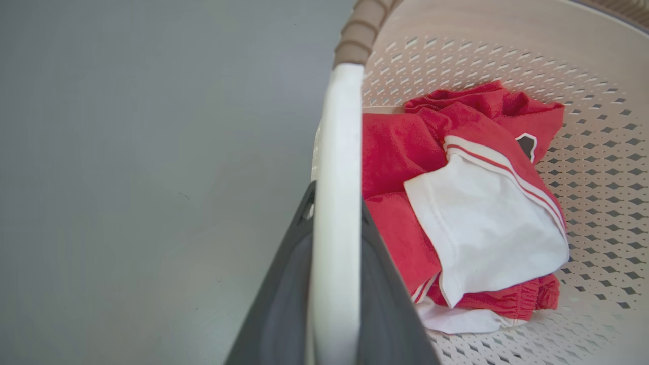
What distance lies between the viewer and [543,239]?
0.584 ft

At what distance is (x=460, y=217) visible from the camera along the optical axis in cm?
16.5

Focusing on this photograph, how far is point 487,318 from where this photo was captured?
194 millimetres

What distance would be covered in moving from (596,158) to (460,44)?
6.63 inches

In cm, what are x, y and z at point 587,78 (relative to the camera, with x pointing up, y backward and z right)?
(7.3, -17.7, 20.1)

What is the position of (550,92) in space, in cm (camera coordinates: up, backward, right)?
(7.0, -20.3, 19.4)

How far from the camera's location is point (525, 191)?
0.174 m

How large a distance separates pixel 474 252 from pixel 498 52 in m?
0.142

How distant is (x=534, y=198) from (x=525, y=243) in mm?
33

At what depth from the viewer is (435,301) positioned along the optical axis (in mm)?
191

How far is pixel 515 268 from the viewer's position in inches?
7.16

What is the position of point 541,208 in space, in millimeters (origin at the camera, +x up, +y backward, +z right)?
(-26, -178, 162)

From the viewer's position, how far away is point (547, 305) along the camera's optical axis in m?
0.201

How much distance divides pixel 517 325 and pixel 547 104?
19.1 centimetres

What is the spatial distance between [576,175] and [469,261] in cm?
15.2

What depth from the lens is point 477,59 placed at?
0.576 ft

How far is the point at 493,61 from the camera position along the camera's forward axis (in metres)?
0.179
